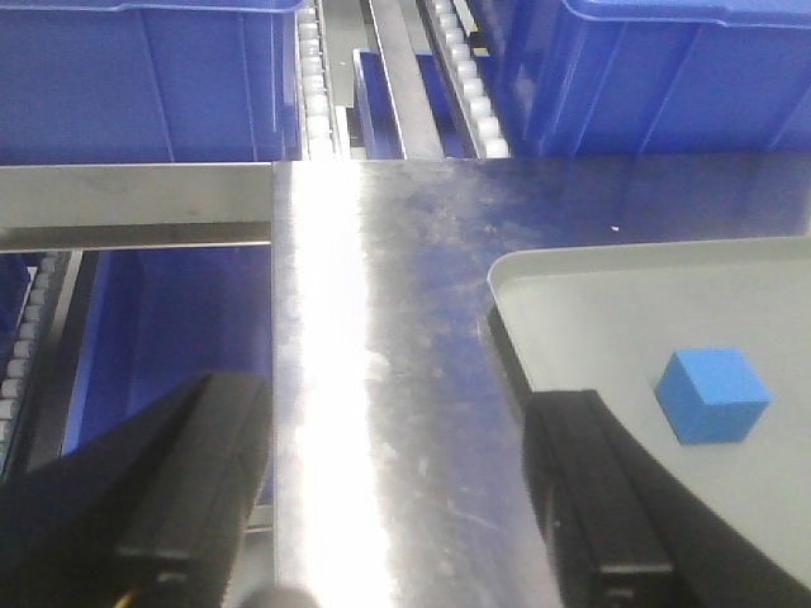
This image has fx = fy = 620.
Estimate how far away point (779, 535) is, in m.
0.300
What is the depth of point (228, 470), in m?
0.095
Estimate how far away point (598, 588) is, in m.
0.077
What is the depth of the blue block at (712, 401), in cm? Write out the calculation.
Physical span ≈ 4.8 cm
Opposite edges: (710, 348), (715, 441)
Span in pixels = √((715 - 710)² + (441 - 348)²) = 93 px
Distance from the camera = focal length × physical span / span in pixels = 620 × 4.8 / 93 = 32.0 cm
